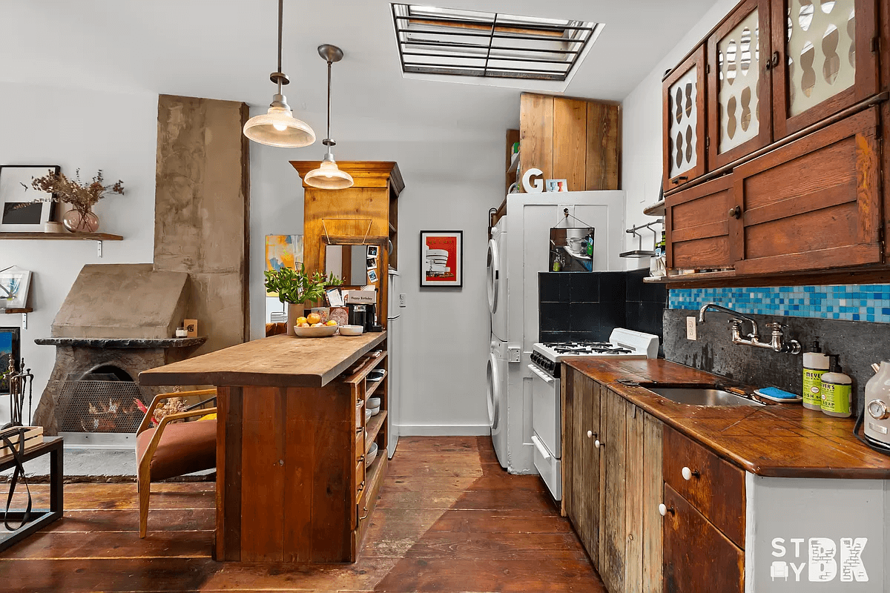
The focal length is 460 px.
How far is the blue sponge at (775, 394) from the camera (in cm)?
162.1
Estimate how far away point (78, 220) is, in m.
3.779
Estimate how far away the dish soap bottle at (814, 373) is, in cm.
147.3
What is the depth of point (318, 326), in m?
3.029
